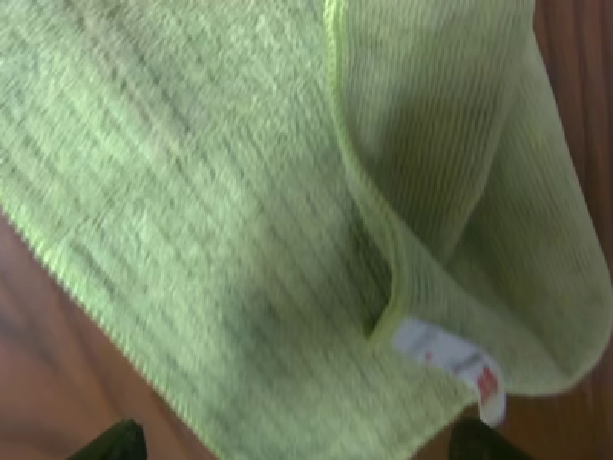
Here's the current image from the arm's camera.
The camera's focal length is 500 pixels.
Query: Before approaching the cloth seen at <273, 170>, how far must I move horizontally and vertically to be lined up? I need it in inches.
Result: left by 0.2 / up by 1.4
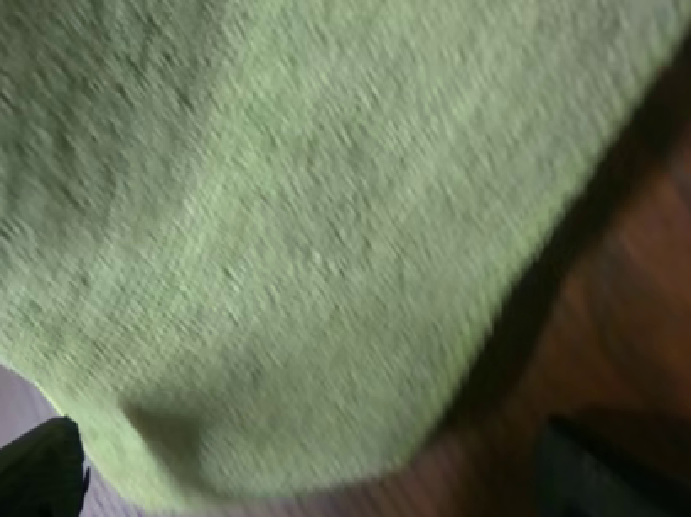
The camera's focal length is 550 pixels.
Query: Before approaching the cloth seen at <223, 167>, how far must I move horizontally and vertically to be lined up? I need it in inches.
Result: left by 0.5 / up by 1.8
